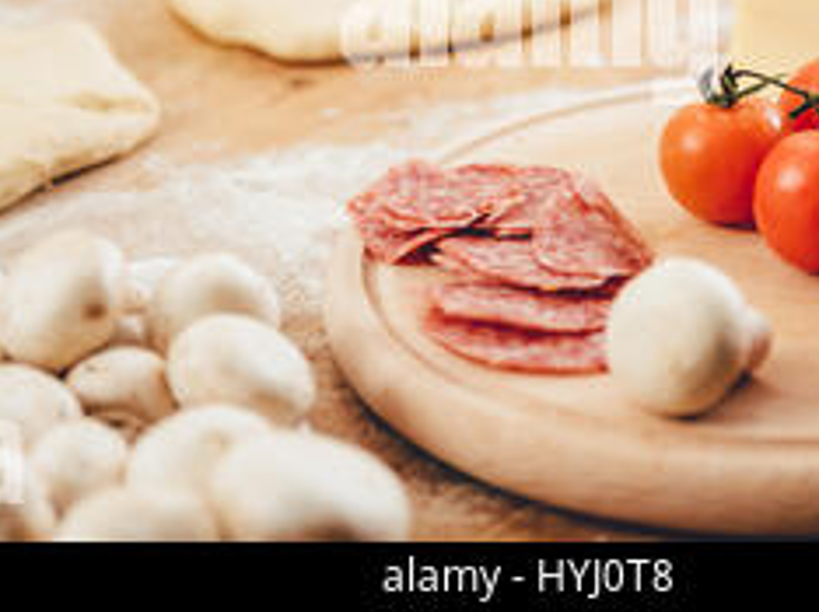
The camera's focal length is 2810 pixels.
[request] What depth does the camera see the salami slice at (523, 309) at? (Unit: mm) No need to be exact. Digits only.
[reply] 798
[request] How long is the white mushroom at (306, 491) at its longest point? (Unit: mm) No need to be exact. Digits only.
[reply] 49
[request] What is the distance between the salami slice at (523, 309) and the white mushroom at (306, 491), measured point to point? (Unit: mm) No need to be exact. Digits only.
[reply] 126
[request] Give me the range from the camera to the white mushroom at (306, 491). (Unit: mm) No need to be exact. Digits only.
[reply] 689
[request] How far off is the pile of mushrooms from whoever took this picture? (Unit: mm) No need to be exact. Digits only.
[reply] 747
